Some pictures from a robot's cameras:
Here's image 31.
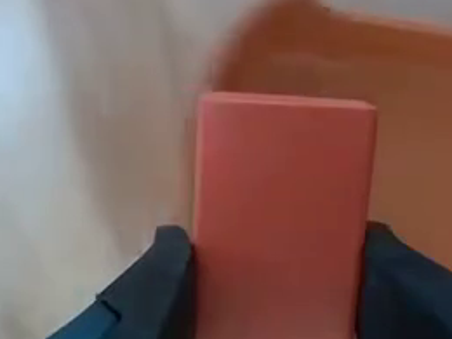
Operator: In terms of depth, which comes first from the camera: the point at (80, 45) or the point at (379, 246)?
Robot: Pretty sure it's the point at (379, 246).
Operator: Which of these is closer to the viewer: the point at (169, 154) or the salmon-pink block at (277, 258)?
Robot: The salmon-pink block at (277, 258), it seems.
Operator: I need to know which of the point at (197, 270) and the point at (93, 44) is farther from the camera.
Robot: Looks like the point at (93, 44).
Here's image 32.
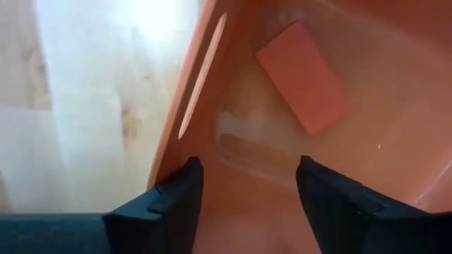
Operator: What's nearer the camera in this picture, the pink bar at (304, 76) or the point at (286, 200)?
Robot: That's the pink bar at (304, 76).
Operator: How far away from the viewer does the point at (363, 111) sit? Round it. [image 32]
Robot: Estimated at 15 centimetres.
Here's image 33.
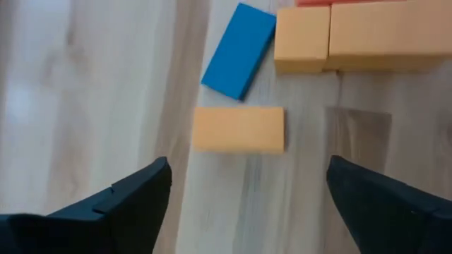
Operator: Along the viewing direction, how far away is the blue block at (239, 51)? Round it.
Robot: Looks like 14 centimetres.
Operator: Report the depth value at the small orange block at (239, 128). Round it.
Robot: Roughly 14 centimetres.
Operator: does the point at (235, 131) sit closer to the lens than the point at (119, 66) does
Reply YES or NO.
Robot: YES.
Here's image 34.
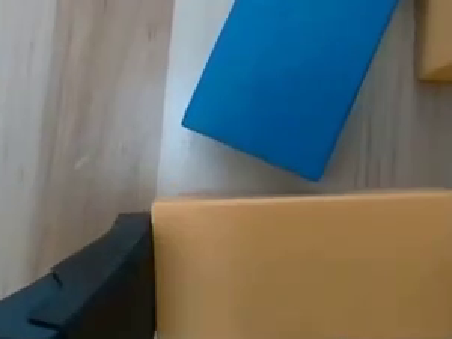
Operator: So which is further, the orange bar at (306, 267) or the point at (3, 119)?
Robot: That would be the point at (3, 119).
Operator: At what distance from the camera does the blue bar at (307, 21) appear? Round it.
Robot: It's roughly 9 centimetres from the lens.
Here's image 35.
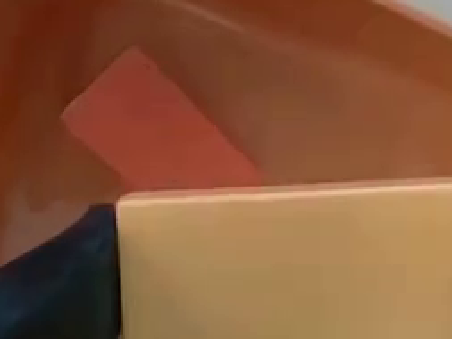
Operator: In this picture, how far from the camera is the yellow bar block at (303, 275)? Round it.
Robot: Somewhere near 9 centimetres.
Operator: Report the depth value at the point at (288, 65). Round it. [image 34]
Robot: The point at (288, 65) sits about 9 centimetres away.
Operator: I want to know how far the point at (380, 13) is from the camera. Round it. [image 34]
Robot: Roughly 9 centimetres.
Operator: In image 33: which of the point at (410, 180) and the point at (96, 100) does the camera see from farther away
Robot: The point at (96, 100) is more distant.
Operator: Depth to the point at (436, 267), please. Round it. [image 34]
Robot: 9 centimetres.
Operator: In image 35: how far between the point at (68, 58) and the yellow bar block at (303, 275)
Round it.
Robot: Around 10 centimetres.
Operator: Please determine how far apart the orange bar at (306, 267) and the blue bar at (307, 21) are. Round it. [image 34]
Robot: Somewhere around 5 centimetres.
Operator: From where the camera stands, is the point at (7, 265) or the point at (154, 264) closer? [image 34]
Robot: The point at (154, 264) is nearer.
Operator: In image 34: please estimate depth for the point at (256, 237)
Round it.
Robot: I'd say 9 centimetres.
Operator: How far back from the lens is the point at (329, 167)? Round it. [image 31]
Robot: The point at (329, 167) sits about 9 centimetres away.
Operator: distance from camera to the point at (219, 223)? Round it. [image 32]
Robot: Approximately 18 centimetres.
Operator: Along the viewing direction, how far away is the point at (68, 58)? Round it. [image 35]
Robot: About 17 centimetres from the camera.
